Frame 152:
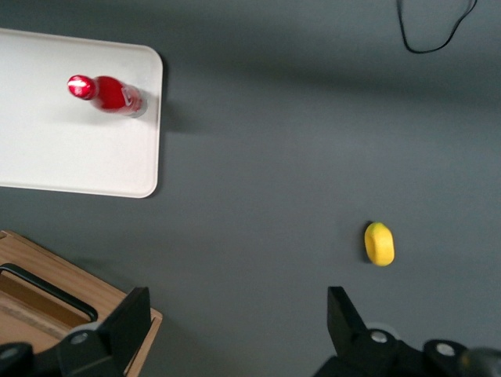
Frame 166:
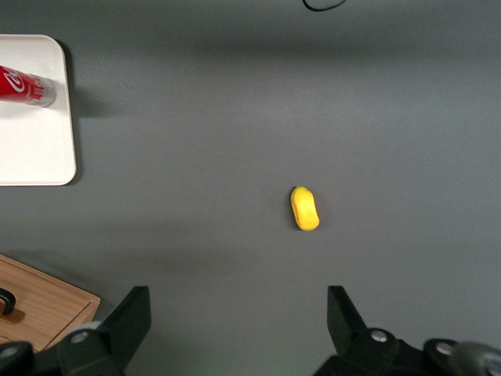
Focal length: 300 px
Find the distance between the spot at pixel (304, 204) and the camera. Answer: 55.3cm.
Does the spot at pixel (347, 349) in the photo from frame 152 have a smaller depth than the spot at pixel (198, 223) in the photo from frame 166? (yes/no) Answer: Yes.
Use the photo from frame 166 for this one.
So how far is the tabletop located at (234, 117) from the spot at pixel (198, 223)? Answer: 22.0cm.
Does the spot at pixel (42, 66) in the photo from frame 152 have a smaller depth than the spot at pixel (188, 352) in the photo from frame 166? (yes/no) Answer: Yes.
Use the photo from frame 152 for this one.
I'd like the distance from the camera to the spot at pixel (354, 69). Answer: 55.3cm.
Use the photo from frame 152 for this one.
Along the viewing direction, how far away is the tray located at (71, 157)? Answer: 54.8cm.
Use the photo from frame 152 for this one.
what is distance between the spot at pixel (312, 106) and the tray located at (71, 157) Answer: 45.3cm.
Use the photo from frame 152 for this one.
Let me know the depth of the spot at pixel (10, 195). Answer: 55.4cm.
